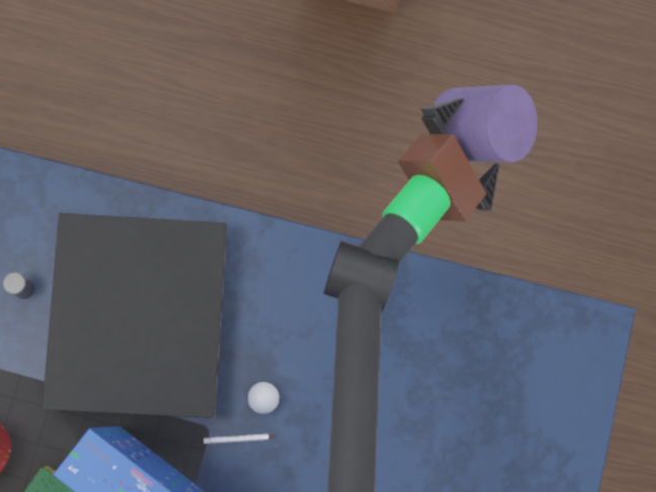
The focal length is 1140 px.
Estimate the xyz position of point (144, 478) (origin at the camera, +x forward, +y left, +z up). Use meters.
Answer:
(1.162, 0.188, -0.237)

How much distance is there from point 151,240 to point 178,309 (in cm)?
9.3

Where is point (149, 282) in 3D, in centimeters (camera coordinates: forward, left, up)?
(141.0, 22.1, -4.5)

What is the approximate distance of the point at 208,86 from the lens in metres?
2.32

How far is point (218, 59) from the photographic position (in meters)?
2.33

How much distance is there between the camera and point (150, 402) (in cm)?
138.8

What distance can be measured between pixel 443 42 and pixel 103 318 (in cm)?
121.4

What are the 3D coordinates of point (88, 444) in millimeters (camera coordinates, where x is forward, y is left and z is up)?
(1163, 245, -203)

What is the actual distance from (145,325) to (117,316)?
3.6 centimetres

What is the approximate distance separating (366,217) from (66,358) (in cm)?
101.7

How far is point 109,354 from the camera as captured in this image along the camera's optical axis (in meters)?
1.39

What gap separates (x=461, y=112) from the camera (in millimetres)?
1184

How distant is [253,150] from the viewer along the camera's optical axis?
2.31 metres

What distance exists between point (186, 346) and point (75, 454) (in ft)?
0.89

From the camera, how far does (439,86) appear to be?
2.36m

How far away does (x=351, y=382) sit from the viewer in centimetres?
103.7

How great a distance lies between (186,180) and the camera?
7.514 feet

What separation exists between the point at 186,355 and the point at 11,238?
28.6 centimetres
